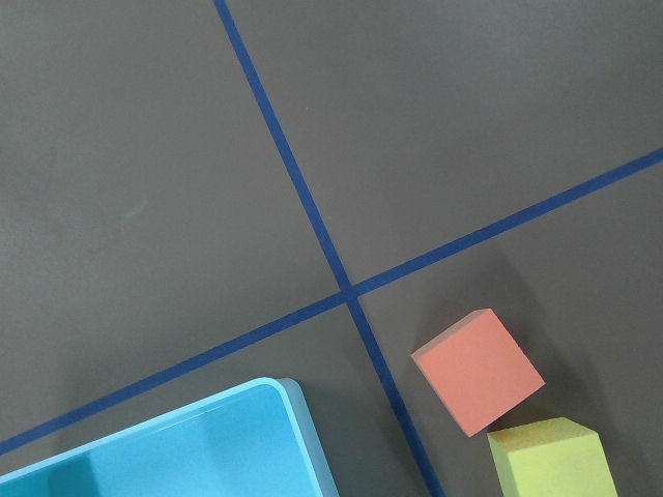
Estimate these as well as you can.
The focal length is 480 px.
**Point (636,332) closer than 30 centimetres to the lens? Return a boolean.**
false

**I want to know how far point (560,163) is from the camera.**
40.1 centimetres

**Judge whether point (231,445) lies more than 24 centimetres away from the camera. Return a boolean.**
true

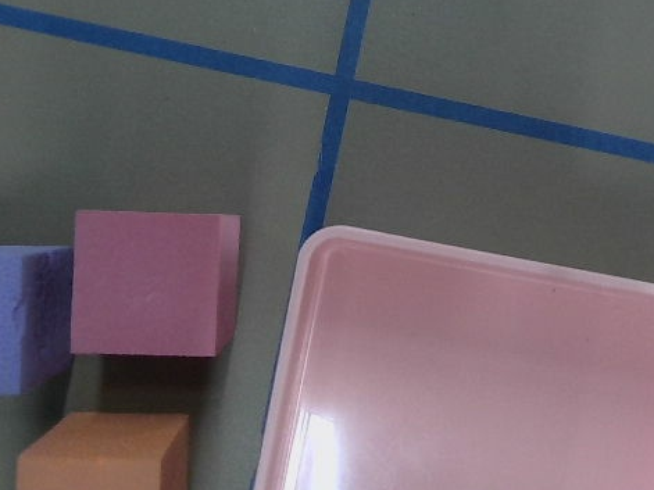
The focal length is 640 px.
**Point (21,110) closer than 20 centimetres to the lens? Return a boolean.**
false

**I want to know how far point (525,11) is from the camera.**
32.8 centimetres

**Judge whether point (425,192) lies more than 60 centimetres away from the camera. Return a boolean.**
false

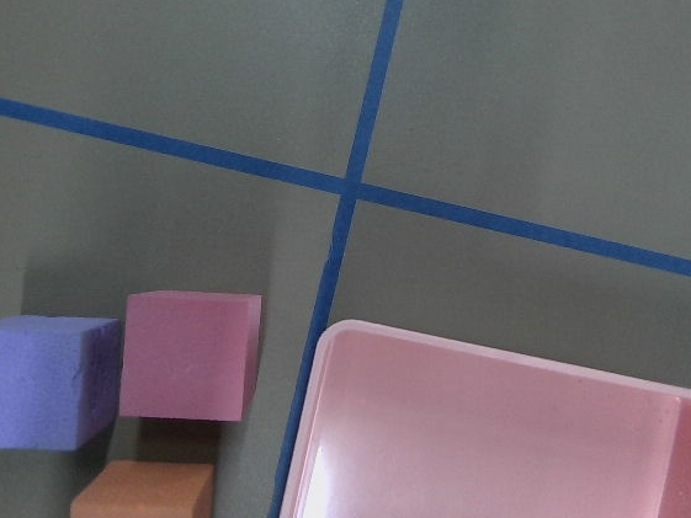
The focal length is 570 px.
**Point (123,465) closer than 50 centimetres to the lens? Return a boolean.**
true

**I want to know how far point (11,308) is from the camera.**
33.7 centimetres

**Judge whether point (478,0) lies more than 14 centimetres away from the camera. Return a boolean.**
true

